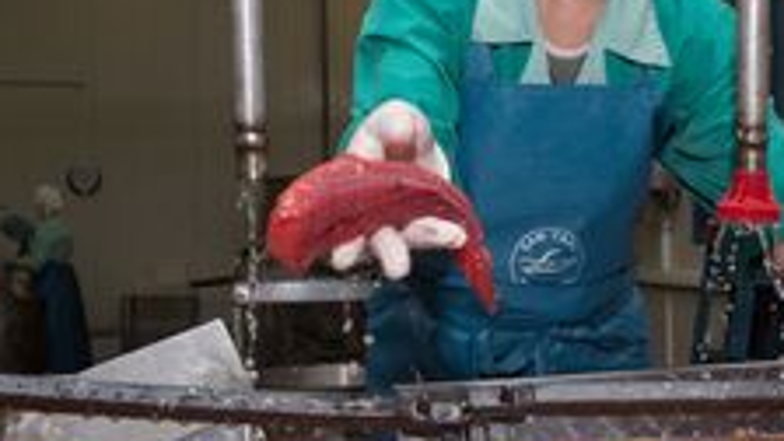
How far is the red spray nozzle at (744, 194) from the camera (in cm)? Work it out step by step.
Opposite edges: (716, 209), (780, 209)
Physical span ≈ 10.0 cm
Span in pixels = 780 - 716 = 64 px
Focal length ≈ 1120 px
Distance = focal length · physical span / span in pixels = 1120 · 10.0 / 64 = 175.0 cm
